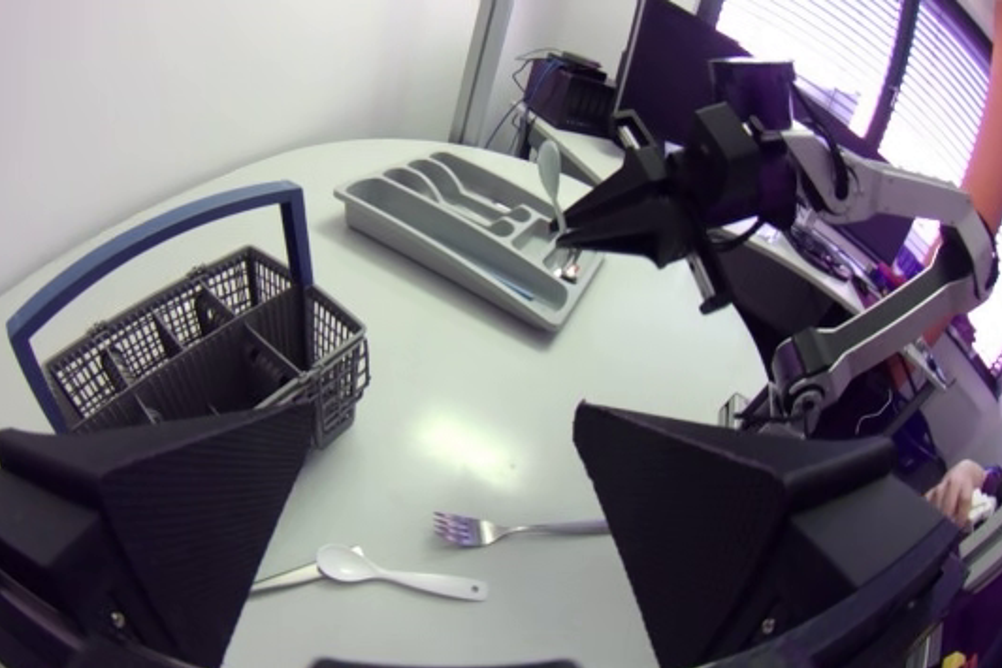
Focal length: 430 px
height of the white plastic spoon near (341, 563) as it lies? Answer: 16 millimeters
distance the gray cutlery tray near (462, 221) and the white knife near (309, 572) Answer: 469 millimeters
